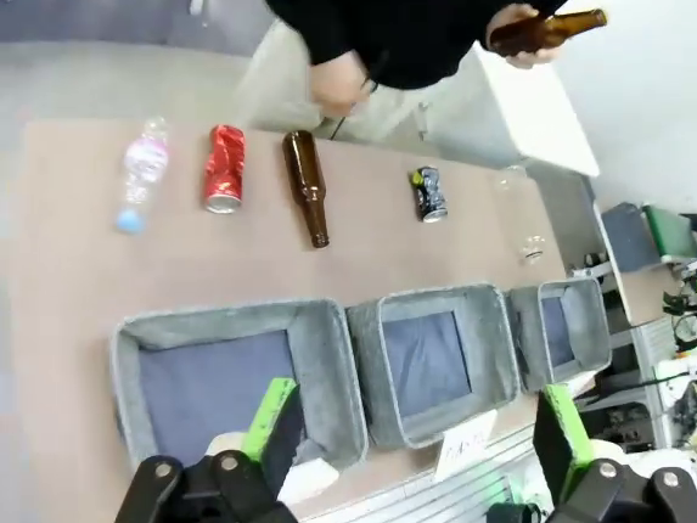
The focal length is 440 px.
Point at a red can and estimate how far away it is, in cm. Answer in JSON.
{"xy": [225, 168], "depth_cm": 57.8}
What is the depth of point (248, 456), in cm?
10.8
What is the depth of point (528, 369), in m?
0.86
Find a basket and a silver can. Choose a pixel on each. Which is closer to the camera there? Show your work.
Basket: at (592, 327), depth ≈ 101.9 cm
Silver can: at (426, 192), depth ≈ 84.0 cm
Compare the depths: 84.0 < 101.9
Closer: silver can
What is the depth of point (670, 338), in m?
2.00
